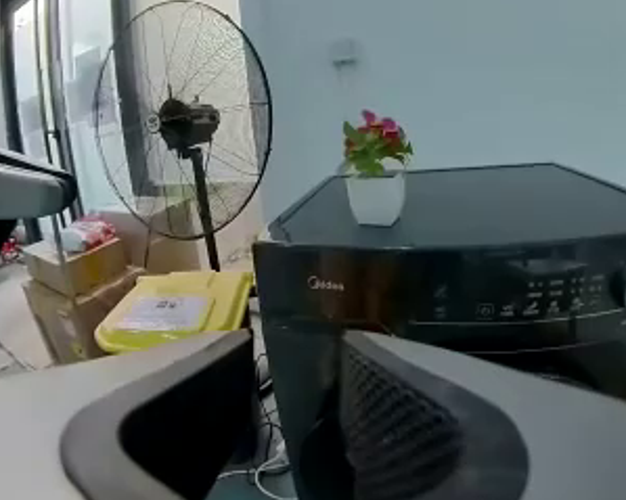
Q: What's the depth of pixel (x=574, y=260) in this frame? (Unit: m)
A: 0.296 meters
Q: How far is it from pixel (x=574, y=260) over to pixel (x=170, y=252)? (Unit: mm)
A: 1394 millimeters
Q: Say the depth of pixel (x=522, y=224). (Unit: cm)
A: 34.8 centimeters
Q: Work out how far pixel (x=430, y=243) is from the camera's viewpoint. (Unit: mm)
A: 344 millimeters
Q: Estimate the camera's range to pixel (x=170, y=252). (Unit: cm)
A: 134.6 centimeters
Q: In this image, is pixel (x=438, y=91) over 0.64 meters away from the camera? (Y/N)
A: Y
